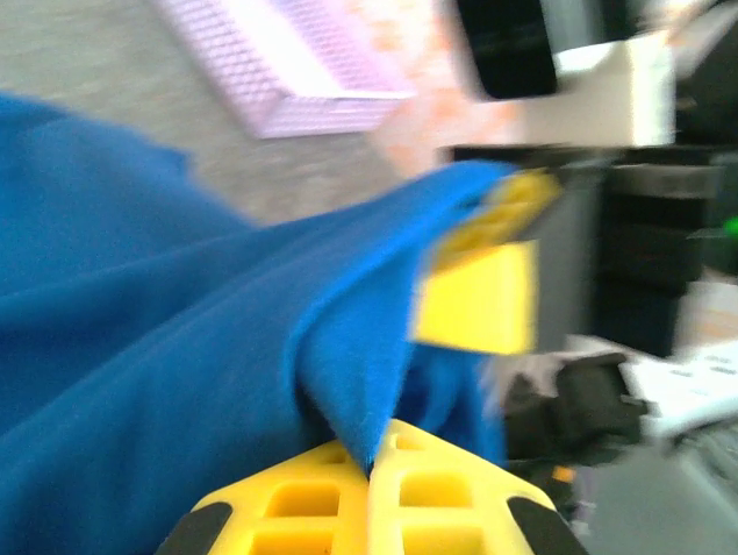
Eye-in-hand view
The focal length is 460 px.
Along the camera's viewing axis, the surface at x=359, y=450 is 0.07 meters out.
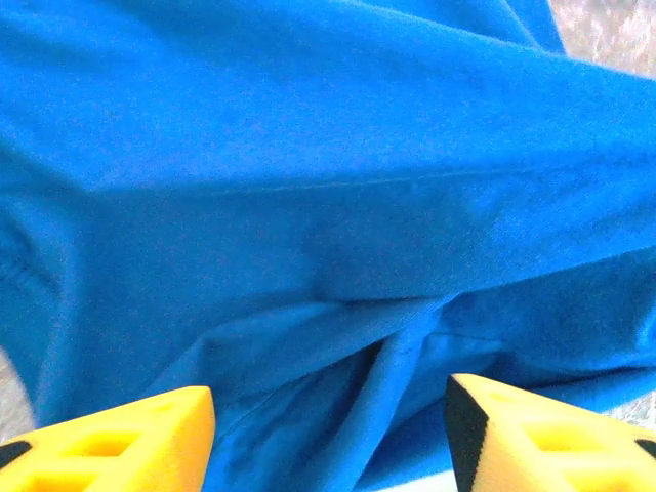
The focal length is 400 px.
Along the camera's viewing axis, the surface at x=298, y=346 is 0.14 meters out.
